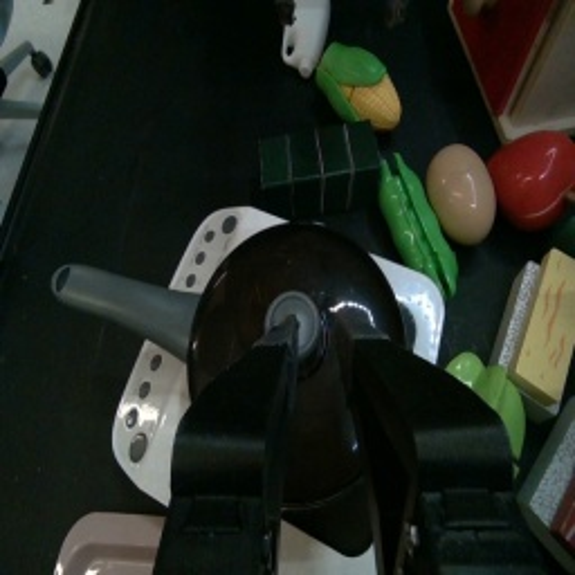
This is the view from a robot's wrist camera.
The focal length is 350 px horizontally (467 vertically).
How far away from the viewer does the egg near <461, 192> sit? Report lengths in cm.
24.7
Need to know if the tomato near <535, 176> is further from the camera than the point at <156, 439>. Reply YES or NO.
YES.
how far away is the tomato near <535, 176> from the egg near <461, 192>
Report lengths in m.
0.049
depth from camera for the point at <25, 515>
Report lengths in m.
0.219
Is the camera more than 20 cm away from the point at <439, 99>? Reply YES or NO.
YES.
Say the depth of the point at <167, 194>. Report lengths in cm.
30.3
